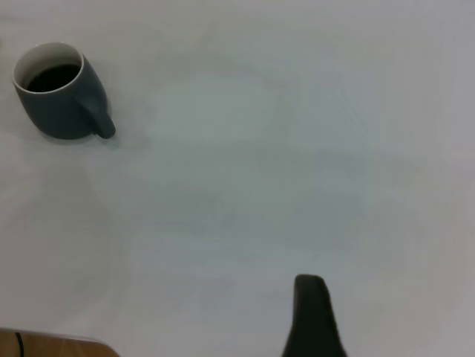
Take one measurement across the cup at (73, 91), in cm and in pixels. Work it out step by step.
Actual size ≈ 9.7 cm
Edge pixels: (27, 115), (99, 79)
Size in pixels = √((99 − 27)² + (115 − 79)²) = 80 px
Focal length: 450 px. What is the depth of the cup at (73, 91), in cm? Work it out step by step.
Depth = focal length × actual size / size in pixels = 450 × 9.7 / 80 = 54.6 cm
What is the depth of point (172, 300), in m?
0.484
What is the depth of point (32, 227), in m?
0.522
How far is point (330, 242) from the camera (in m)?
0.521
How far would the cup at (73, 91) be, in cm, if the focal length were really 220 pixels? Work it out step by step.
Depth = focal length × actual size / size in pixels = 220 × 9.7 / 80 = 26.7 cm
